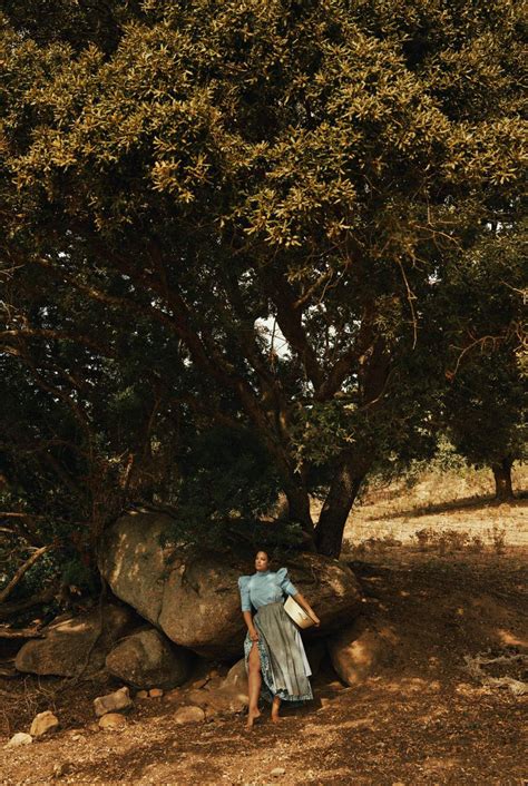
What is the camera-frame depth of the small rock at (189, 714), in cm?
770.7
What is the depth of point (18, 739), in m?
7.289
